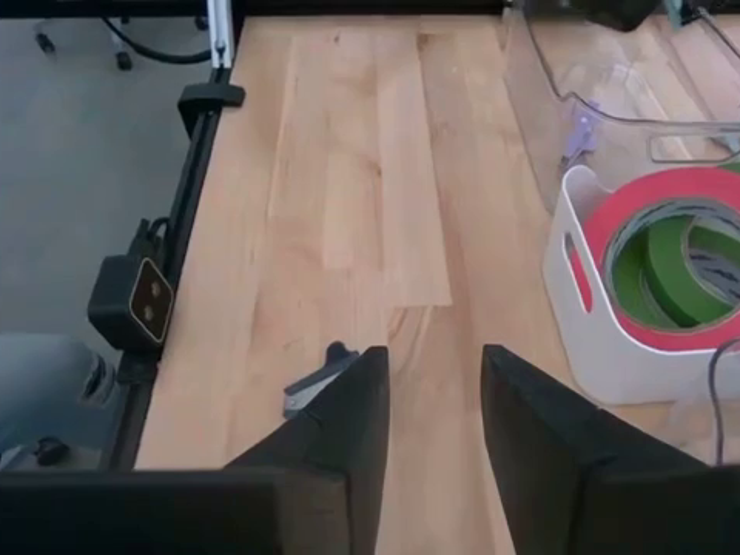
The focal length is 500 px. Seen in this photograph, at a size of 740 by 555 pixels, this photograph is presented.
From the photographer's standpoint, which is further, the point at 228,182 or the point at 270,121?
the point at 270,121

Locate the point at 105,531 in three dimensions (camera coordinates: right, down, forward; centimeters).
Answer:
(-1.9, 1.8, 3.7)

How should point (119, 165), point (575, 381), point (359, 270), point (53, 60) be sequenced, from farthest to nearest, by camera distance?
point (53, 60)
point (119, 165)
point (359, 270)
point (575, 381)

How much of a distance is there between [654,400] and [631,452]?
11.08 inches

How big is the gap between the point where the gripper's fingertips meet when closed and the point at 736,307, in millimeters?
233

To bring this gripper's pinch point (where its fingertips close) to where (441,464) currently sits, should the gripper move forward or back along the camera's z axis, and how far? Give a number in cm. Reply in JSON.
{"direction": "forward", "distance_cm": 17.9}

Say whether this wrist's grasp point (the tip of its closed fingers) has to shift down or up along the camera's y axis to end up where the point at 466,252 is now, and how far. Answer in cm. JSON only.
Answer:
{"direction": "up", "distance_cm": 3.9}

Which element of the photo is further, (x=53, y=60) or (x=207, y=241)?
(x=53, y=60)

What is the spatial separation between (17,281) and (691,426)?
165.7 cm

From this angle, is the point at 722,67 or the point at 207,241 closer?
the point at 207,241

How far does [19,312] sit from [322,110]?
4.243 feet

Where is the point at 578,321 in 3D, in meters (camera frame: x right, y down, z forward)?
(0.127, 0.027, 0.298)

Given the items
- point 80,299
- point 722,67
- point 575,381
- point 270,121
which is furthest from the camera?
point 80,299

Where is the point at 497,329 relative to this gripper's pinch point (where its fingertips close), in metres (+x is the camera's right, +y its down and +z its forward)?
(0.072, 0.016, 0.231)

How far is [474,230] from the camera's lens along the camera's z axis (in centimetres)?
39.3

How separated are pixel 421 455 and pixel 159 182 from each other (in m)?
1.611

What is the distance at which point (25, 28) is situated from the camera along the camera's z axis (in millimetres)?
2291

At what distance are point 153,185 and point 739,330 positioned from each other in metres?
1.705

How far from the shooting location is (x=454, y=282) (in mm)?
364

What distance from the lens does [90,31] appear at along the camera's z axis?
227.2 cm

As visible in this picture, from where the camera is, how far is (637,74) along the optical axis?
1.712ft

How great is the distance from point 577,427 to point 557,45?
59.4 cm

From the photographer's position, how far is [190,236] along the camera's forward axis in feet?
1.299

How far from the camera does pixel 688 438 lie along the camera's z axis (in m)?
0.289

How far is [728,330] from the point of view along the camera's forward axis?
252 millimetres

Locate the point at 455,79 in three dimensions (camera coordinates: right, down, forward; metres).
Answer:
(0.089, -0.206, 0.518)

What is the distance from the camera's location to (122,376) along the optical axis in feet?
1.058
